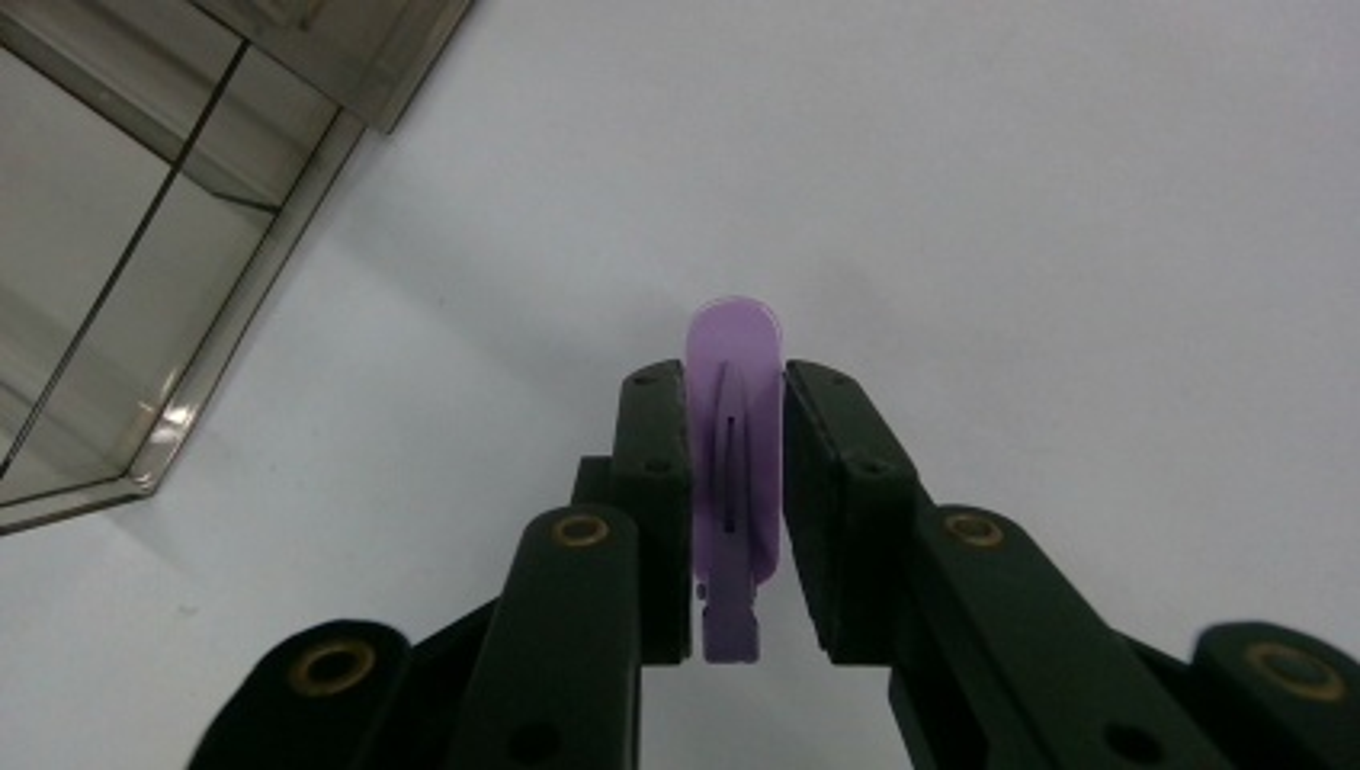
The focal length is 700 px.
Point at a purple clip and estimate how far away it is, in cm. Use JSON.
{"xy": [732, 360], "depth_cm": 9.0}
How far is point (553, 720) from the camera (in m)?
0.049
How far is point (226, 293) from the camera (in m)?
0.138
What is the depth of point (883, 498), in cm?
7.2
